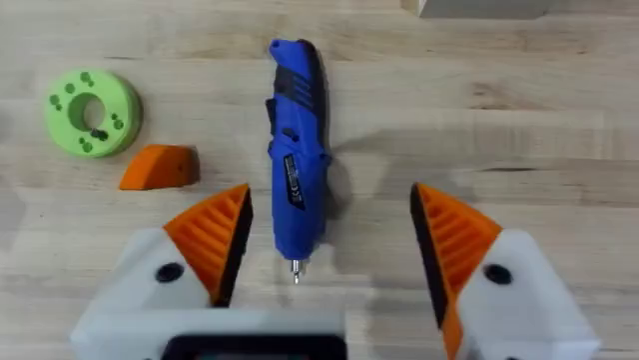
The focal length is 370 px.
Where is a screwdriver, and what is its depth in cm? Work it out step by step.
Location: (298, 150)
Opposite edges: (293, 40), (304, 261)
Size in pixels = sqrt((304 - 293)**2 + (261 - 40)**2) = 221 px
Real size ~ 20.1 cm
Depth = focal length * real size / size in pixels = 370 * 20.1 / 221 = 33.7 cm
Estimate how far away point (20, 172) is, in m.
0.381
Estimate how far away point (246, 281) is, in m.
0.371
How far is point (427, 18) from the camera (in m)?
0.359
